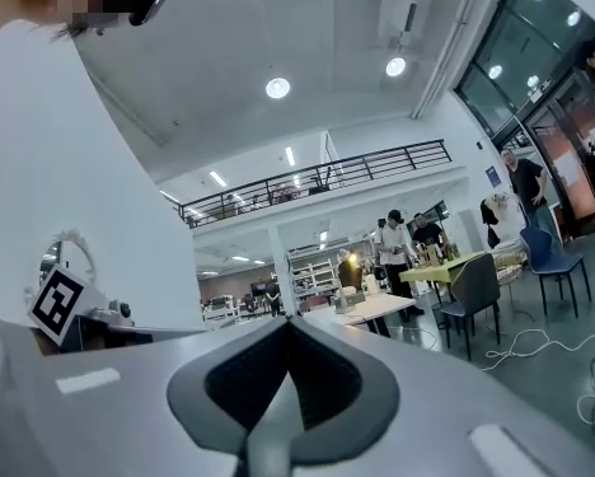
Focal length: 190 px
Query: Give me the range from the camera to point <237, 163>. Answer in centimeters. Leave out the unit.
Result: 637.2
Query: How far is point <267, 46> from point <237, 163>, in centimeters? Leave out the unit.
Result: 393.4
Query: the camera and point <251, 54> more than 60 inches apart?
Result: Yes
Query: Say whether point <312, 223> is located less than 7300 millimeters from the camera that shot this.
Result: Yes
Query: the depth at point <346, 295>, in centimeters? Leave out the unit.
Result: 152.1
